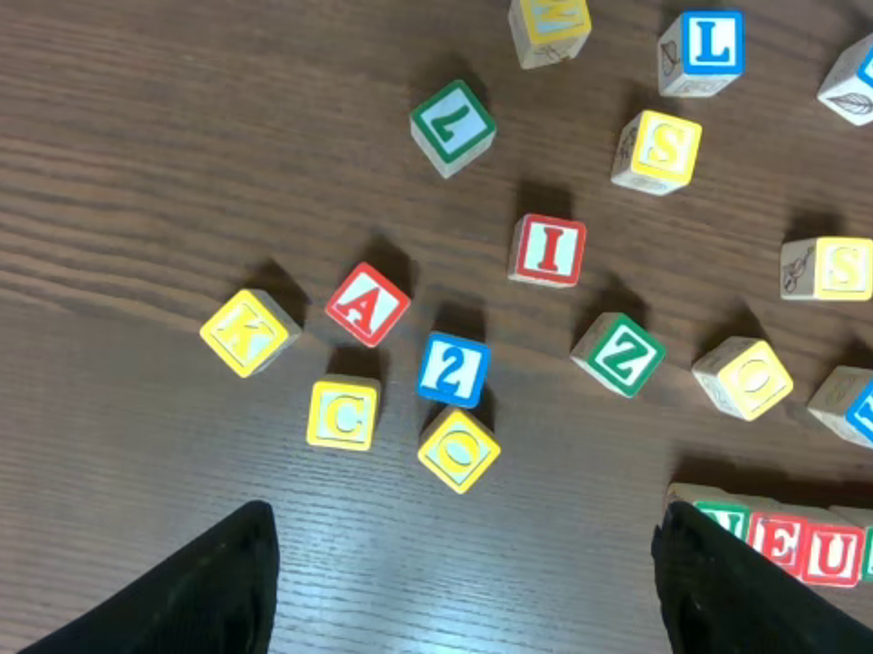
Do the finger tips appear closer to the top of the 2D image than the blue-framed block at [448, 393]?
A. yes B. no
B. no
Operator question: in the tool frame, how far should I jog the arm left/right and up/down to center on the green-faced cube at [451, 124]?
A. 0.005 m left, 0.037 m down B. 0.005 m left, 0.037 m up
B. 0.005 m left, 0.037 m up
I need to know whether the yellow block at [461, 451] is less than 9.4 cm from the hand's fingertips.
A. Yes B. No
B. No
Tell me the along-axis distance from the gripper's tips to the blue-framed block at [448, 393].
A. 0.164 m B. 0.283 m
A. 0.164 m
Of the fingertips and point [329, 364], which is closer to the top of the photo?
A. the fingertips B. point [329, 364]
B. point [329, 364]
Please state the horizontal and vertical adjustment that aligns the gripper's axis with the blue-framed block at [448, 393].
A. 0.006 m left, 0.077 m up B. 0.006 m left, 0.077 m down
B. 0.006 m left, 0.077 m down
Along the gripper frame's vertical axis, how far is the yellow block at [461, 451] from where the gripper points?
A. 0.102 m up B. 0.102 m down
B. 0.102 m down
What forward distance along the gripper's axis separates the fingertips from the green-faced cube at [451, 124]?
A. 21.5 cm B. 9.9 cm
A. 21.5 cm
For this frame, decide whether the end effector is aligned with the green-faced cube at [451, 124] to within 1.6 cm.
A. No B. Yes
A. No
